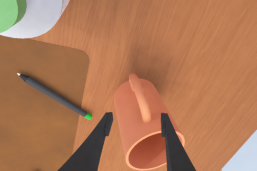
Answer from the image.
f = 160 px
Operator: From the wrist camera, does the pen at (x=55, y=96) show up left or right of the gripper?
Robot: Left, no doubt.
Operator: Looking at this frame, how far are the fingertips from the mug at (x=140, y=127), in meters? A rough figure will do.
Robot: Something like 0.06 meters.
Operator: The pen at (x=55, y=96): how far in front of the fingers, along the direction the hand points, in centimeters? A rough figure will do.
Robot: 8 centimeters or so.
